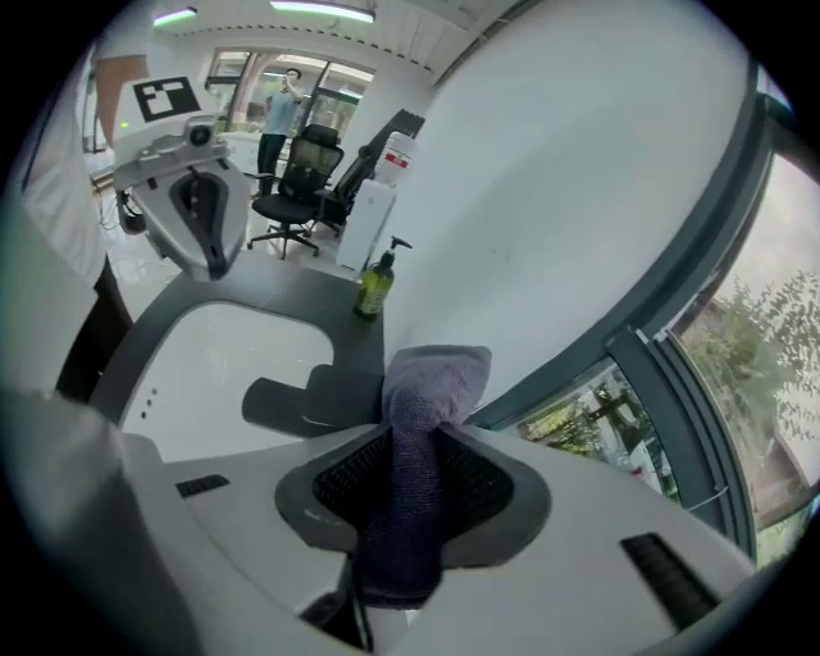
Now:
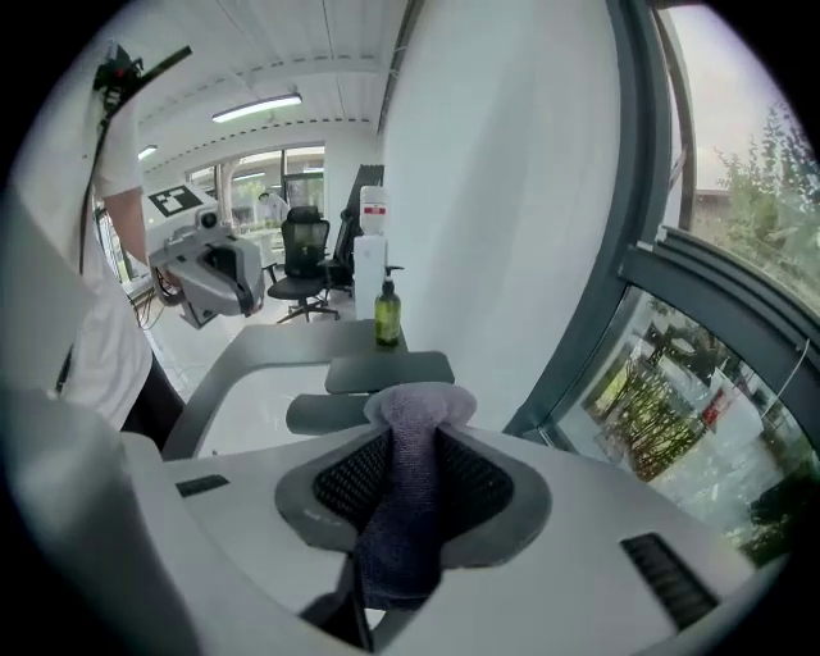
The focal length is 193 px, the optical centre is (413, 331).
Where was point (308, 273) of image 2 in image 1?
[301, 197]
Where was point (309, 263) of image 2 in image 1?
[307, 187]
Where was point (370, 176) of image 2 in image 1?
[407, 124]
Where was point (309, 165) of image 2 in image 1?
[348, 87]
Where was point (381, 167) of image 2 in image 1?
[421, 120]
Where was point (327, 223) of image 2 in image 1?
[341, 152]
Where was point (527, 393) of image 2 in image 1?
[478, 405]
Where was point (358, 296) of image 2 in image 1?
[344, 240]
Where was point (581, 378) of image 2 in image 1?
[529, 408]
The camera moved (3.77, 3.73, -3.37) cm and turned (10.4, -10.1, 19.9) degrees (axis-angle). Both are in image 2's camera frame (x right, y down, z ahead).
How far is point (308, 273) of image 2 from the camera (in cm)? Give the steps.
Same point in image 1: (301, 197)
Lens distortion: too large to triangulate
Depth ≈ 187.1 cm
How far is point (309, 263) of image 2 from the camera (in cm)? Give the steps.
Same point in image 1: (307, 187)
Lens distortion: too large to triangulate
Depth ≈ 184.2 cm
